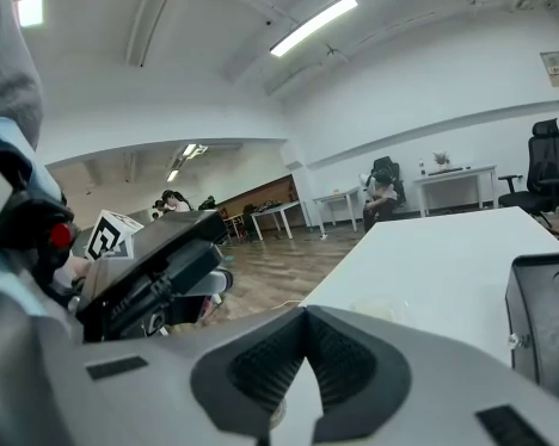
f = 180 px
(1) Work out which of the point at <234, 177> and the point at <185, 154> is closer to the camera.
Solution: point at <185, 154>
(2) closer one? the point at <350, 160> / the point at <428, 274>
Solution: point at <428, 274>
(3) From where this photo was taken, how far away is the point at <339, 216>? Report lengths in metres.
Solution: 3.52
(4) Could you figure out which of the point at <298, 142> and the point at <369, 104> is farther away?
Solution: point at <298, 142>
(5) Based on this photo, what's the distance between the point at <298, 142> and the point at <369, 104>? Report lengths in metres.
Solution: 1.57
